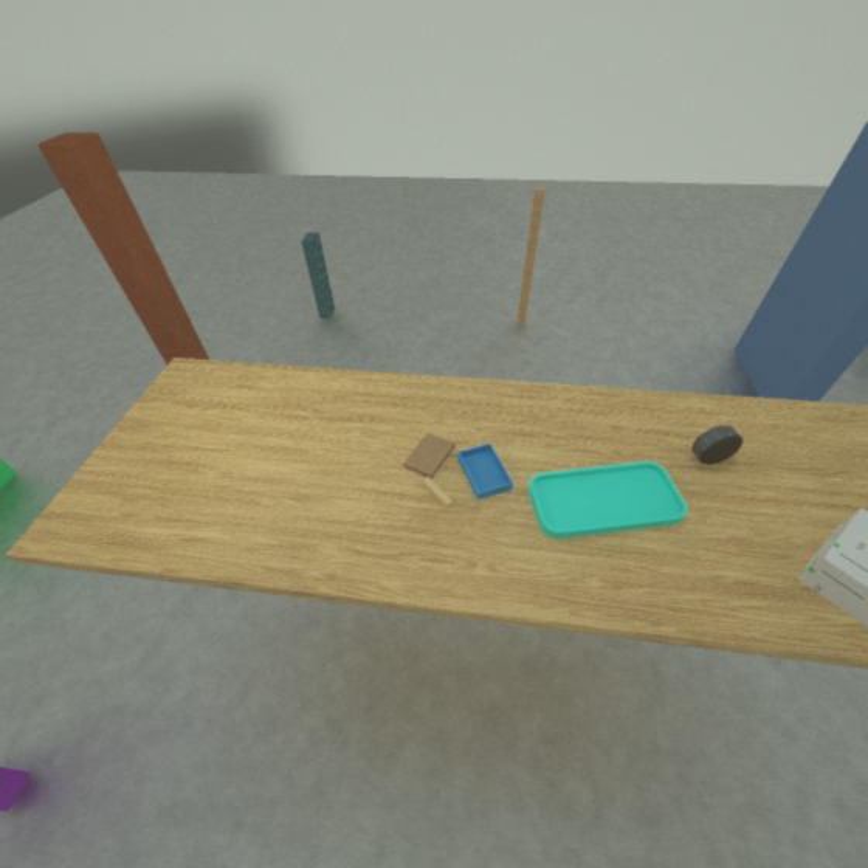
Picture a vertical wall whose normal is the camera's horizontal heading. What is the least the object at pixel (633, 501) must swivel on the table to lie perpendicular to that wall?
84 deg

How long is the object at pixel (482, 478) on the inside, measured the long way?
0.104 metres

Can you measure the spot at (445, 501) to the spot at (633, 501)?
0.353 metres

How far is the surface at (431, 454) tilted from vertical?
90 deg

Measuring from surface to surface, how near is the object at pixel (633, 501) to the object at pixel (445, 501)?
0.150 metres

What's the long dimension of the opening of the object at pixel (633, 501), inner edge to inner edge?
0.257 metres

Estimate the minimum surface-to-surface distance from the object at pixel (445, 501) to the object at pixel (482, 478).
0.049 metres

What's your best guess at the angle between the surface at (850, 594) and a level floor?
90 deg

